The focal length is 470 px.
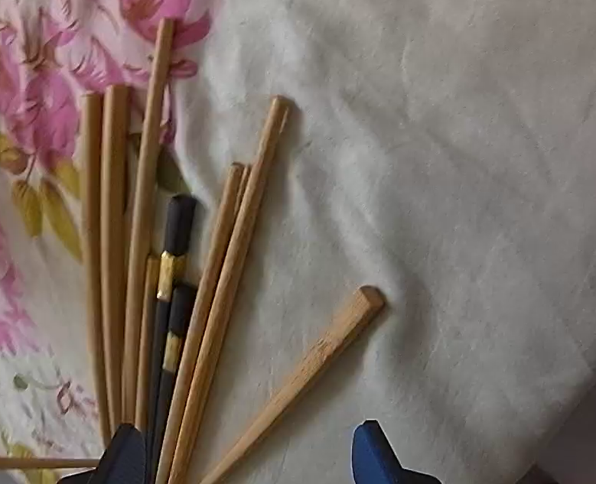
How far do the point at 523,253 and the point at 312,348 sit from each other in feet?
0.241

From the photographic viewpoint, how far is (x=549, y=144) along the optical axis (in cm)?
9.6

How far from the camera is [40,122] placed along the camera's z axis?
0.176 m

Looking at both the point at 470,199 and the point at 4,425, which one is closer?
the point at 470,199

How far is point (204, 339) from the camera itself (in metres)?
0.166

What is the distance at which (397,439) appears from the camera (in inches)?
5.65

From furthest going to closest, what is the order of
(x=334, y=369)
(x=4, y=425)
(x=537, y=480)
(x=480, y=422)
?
(x=537, y=480) > (x=4, y=425) > (x=334, y=369) > (x=480, y=422)

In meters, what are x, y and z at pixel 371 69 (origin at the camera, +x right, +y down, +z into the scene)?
(0.019, -0.043, 0.111)

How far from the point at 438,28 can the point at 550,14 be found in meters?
0.027

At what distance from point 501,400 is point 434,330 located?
0.095 feet

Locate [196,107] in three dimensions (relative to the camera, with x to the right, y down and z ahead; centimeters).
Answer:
(-3.0, -4.2, 13.9)

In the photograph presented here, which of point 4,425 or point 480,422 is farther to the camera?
point 4,425

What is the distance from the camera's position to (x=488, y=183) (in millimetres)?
106

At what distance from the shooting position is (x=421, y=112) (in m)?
0.109

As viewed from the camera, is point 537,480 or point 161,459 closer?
point 161,459

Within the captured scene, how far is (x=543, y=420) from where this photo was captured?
11.6cm

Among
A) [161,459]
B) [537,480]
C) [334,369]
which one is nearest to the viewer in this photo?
[334,369]

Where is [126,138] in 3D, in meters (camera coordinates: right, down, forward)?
(-0.059, -0.038, 0.157)

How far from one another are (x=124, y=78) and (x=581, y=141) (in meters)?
0.138

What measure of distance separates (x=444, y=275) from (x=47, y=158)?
166 mm

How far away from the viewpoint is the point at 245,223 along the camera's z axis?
0.142 m

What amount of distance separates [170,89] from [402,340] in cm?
10.4

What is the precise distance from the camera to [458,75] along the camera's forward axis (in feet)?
0.331
